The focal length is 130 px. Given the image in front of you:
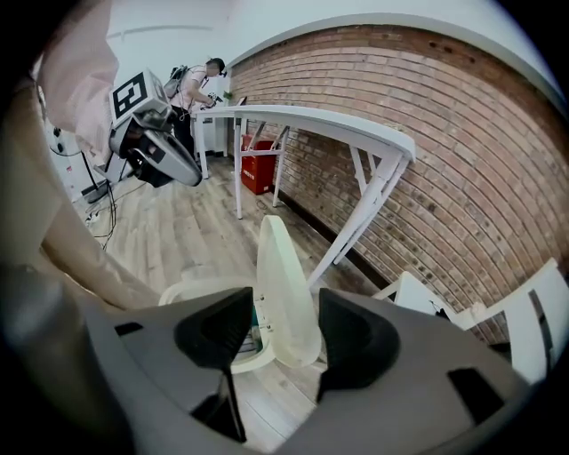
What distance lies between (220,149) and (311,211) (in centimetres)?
200.8

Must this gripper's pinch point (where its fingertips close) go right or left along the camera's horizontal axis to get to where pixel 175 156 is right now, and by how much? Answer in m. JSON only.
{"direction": "left", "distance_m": 0.135}

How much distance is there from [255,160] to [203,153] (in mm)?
696

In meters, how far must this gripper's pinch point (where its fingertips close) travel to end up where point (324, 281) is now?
0.760

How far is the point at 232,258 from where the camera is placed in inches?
30.67

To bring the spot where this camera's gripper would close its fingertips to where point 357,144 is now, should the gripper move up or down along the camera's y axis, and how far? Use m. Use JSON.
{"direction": "up", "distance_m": 0.225}

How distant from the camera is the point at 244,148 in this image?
1217mm

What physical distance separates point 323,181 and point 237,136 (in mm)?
615

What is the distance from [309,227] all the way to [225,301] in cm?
106.2

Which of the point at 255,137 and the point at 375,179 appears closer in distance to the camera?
the point at 375,179

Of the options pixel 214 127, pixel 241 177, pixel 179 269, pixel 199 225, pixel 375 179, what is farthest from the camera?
pixel 214 127

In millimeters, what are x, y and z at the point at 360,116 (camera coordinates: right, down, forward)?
(404, -576, 546)

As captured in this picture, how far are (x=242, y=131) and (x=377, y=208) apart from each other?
1627mm

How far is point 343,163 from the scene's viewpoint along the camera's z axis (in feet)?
2.411

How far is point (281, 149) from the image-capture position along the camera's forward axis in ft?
2.903

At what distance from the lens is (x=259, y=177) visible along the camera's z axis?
47.80 inches

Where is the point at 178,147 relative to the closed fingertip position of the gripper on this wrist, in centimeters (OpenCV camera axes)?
(-17.0, -18.2, 6.3)

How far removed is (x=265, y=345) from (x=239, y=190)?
854 millimetres

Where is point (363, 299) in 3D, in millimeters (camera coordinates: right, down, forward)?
(44, 42, 63)

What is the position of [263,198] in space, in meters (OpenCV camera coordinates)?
(-0.213, -0.256, 1.306)

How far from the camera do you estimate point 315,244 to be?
97.4cm

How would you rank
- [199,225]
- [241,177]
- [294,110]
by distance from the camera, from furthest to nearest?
[241,177] > [199,225] > [294,110]

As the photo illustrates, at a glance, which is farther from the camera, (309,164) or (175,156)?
(309,164)

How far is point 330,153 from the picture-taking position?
775 millimetres

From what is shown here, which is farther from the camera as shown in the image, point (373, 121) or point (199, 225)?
point (199, 225)

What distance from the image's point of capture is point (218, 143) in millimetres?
1921

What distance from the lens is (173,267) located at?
2.105 ft
